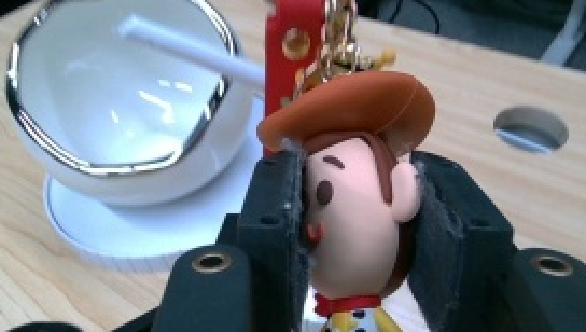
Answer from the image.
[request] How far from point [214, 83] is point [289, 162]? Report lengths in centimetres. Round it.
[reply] ~23 cm
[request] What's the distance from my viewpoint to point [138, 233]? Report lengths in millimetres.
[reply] ~280 mm
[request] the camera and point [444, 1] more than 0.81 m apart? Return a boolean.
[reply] True
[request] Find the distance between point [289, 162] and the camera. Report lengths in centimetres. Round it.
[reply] ~10 cm
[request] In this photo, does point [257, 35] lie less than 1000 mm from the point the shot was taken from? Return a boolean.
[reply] True
